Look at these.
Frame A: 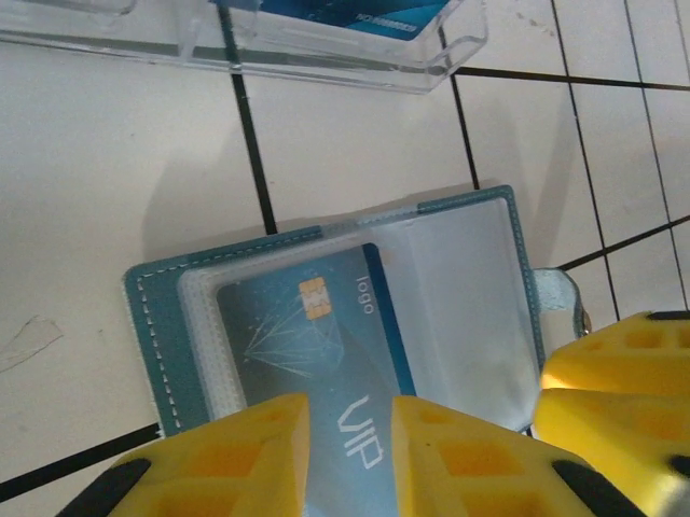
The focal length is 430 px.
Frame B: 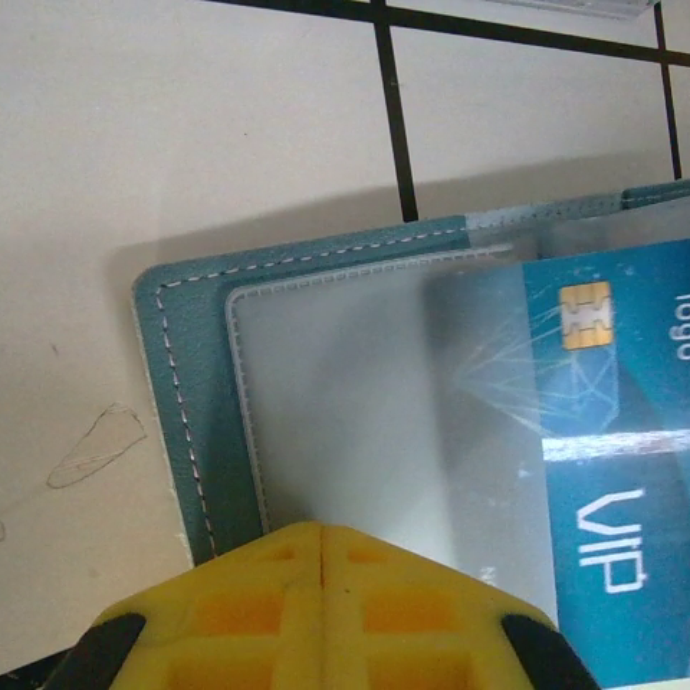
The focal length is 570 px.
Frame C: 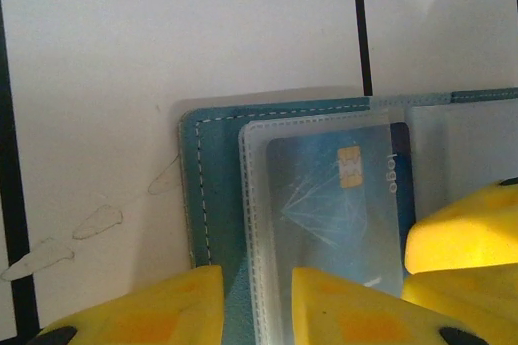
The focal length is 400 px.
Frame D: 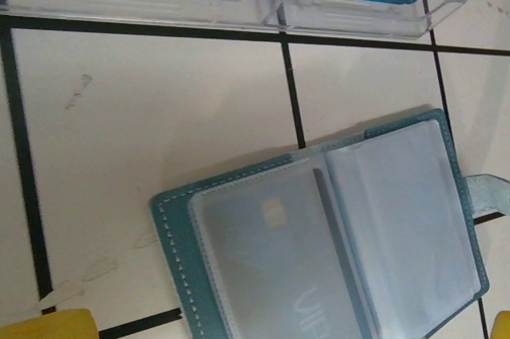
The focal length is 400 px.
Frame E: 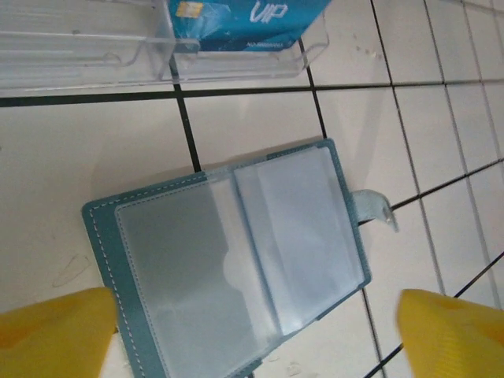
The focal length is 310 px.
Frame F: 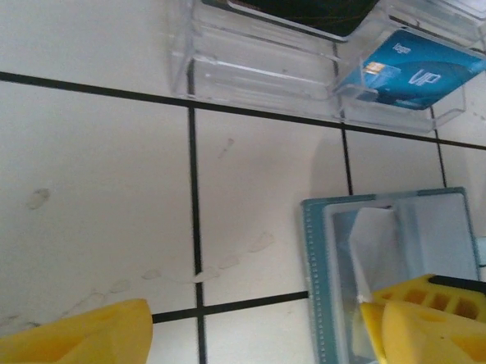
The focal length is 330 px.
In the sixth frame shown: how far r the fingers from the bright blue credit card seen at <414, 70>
The fingertips are 17.7 centimetres from the bright blue credit card seen at <414, 70>.
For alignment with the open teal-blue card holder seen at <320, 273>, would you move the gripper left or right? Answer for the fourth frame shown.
My answer: right.
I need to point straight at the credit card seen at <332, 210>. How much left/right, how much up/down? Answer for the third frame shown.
Approximately 2.1 centimetres to the right and 0.8 centimetres up.
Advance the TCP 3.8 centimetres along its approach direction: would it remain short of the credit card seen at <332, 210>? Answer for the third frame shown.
nope
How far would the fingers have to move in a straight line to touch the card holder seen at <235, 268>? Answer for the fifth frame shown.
I'd put it at 6.3 centimetres.
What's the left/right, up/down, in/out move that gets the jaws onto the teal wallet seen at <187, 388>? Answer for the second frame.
Move 1.9 centimetres to the left, 2.9 centimetres up and 0.5 centimetres forward.
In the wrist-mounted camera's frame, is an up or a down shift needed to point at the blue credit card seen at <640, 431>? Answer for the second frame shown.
Looks like up.
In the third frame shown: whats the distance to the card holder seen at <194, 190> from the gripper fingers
It measures 2.7 centimetres.
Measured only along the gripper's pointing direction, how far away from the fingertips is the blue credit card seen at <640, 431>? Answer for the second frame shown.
1.4 centimetres forward.
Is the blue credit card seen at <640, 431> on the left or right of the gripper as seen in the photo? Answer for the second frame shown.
Right.
